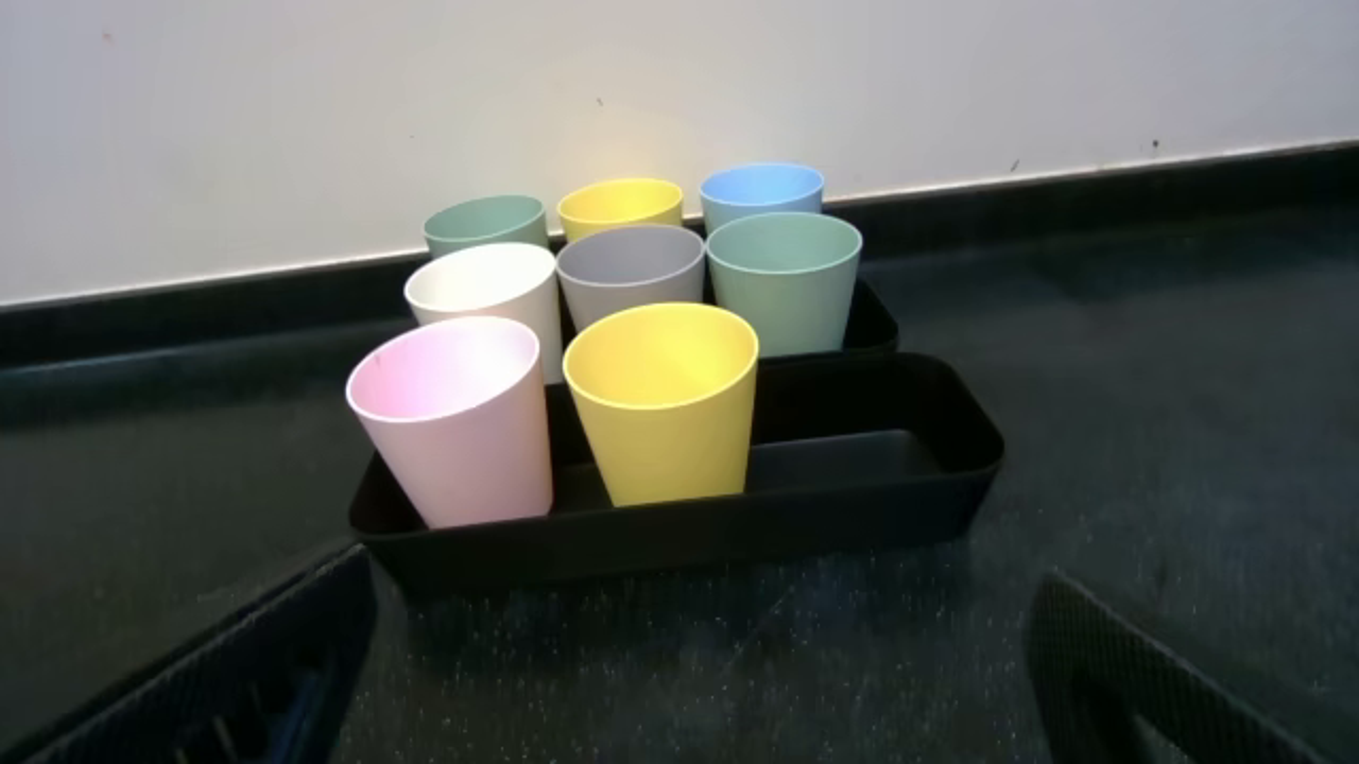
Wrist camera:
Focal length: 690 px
the yellow plastic cup at pixel (659, 363) measured width - 65 millimetres
the yellow plastic cup at pixel (659, 363)–the light blue cup at pixel (752, 181) distance - 181 millimetres
the yellow plastic cup at pixel (659, 363)/the light blue cup at pixel (752, 181) closer to camera - the yellow plastic cup
